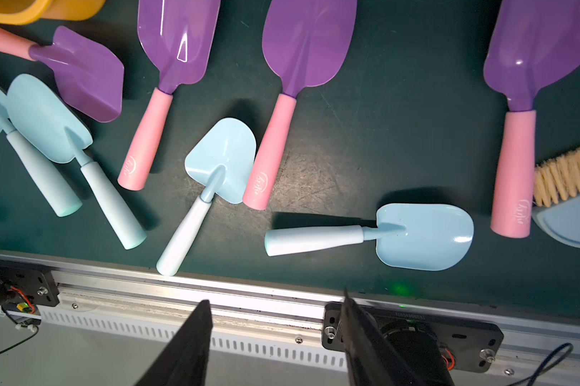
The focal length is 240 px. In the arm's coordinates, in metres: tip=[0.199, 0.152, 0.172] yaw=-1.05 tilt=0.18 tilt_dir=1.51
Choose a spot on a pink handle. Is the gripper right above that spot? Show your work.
Pink handle: at (513, 192)
Spot straight below the gripper: (298, 173)
Offset right in the image ≈ 0.181 m
Offset up in the image ≈ 0.004 m
Image right, in the arm's axes = (cos(yaw), sin(yaw)) = (cos(-1.05), sin(-1.05)) = (0.498, -0.867)
Image up, in the arm's axes = (-sin(yaw), cos(yaw)) = (0.867, 0.498)
Move = offset right × image right + offset up × image up = 0.181 × (0.498, -0.867) + 0.004 × (0.867, 0.498) = (0.094, -0.155) m
Goal = tip + move = (0.199, 0.152) + (0.094, -0.155) = (0.293, -0.003) m
Distance to move = √(0.094² + (-0.155)²) = 0.181 m
Lined up (within 0.02 m)? 0.181 ≥ 0.02, so no
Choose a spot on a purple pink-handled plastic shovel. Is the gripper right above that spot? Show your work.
Purple pink-handled plastic shovel: at (177, 3)
Spot straight below the gripper: (298, 173)
Offset right in the image ≈ -0.106 m
Offset up in the image ≈ 0.139 m
Image right, in the arm's axes = (cos(yaw), sin(yaw)) = (cos(-1.05), sin(-1.05)) = (0.498, -0.867)
Image up, in the arm's axes = (-sin(yaw), cos(yaw)) = (0.867, 0.498)
Move = offset right × image right + offset up × image up = -0.106 × (0.498, -0.867) + 0.139 × (0.867, 0.498) = (0.068, 0.161) m
Goal = tip + move = (0.199, 0.152) + (0.068, 0.161) = (0.267, 0.313) m
Distance to move = √(0.068² + 0.161²) = 0.175 m
Lined up (within 0.02 m)? 0.175 ≥ 0.02, so no
